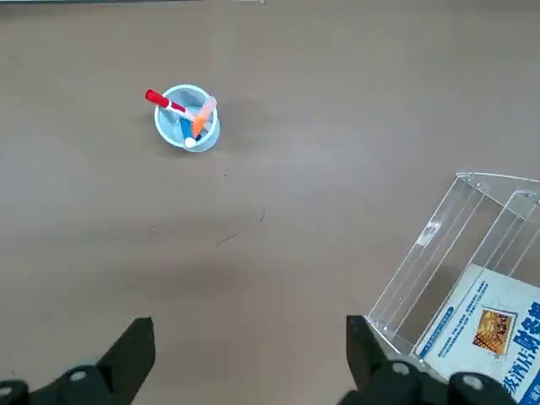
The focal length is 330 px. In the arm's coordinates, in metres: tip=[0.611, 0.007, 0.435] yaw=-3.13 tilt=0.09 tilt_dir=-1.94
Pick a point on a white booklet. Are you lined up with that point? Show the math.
White booklet: at (484, 332)
Going straight down, the gripper lands at: (259, 226)
Gap right in the image ≈ 0.307 m
Gap up in the image ≈ -0.133 m
Image right, in the arm's axes = (cos(yaw), sin(yaw)) = (cos(-3.13), sin(-3.13)) = (-1.000, -0.012)
Image up, in the arm's axes = (-sin(yaw), cos(yaw)) = (0.012, -1.000)
Move = gap right × image right + gap up × image up = 0.307 × (-1.000, -0.012) + (-0.133) × (0.012, -1.000) = (-0.309, 0.129) m
New position = tip + move = (0.611, 0.007) + (-0.309, 0.129) = (0.302, 0.136) m
Distance to move = √((-0.309)² + 0.129²) = 0.335 m
Lined up (within 0.02 m)? 0.335 ≥ 0.02, so no
